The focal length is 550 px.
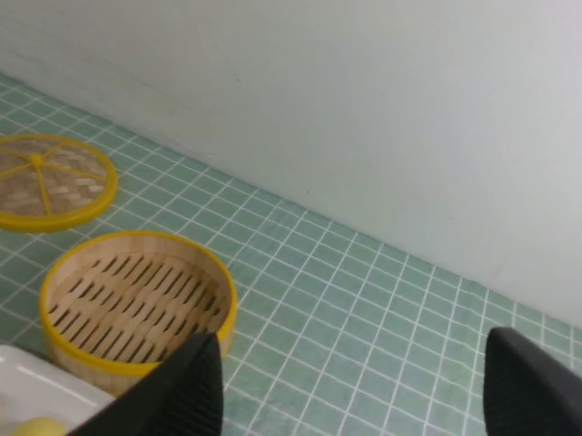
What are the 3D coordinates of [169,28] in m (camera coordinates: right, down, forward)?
(-0.182, -0.287, 0.855)

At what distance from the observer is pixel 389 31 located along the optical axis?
0.705 metres

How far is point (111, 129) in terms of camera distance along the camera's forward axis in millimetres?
1034

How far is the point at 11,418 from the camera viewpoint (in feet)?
1.949

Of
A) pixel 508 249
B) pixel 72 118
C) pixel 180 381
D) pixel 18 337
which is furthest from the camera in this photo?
pixel 72 118

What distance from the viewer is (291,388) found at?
2.250ft

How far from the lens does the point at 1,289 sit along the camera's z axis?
72.3 centimetres

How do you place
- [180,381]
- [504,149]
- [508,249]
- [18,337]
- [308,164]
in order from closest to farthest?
[180,381] → [18,337] → [504,149] → [508,249] → [308,164]

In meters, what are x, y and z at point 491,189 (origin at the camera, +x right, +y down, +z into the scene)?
(0.292, -0.042, 0.783)

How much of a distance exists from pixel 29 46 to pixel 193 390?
1.063 metres

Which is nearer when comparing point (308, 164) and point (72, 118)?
point (308, 164)

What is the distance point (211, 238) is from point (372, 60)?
0.361 meters

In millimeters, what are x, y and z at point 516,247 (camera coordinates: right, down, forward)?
(347, 46, 826)

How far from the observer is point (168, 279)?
749mm

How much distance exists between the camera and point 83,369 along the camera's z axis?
0.607 metres

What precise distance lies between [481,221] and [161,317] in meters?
0.485

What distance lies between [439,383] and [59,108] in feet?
2.698

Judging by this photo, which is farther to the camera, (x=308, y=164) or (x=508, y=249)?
(x=308, y=164)

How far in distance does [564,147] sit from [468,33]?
19.7 cm

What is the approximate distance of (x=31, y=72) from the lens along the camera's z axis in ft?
3.432

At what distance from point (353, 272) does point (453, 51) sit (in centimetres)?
36.5

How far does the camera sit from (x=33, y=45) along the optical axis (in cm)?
100.2

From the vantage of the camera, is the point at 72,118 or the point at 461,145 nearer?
the point at 461,145
